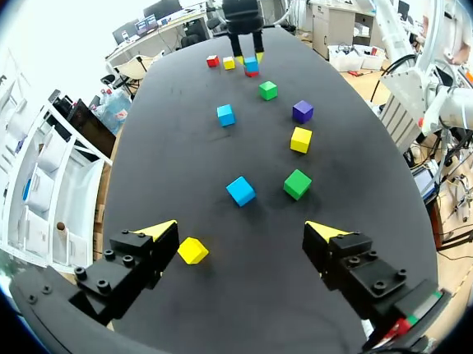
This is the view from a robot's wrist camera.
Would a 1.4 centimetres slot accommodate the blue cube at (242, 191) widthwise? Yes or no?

No

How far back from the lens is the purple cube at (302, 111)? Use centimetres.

30.8 centimetres

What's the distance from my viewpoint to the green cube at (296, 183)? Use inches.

9.6 inches

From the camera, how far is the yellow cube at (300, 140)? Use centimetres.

27.7 centimetres

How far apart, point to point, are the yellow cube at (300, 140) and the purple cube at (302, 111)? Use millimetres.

71 millimetres

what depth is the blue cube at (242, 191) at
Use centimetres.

25.4 centimetres

